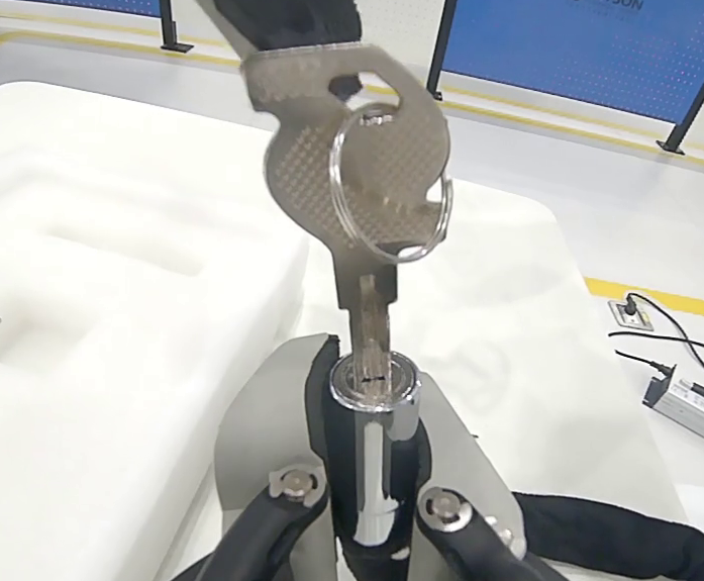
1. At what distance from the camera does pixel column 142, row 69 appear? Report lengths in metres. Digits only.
2.662
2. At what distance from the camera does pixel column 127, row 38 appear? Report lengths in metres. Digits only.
3.004
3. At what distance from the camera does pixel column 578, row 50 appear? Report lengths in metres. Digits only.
2.766
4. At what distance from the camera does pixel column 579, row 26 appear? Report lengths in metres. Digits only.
2.701
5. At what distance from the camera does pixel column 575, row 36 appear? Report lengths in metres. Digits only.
2.729
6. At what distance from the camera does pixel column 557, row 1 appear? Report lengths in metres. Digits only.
2.639
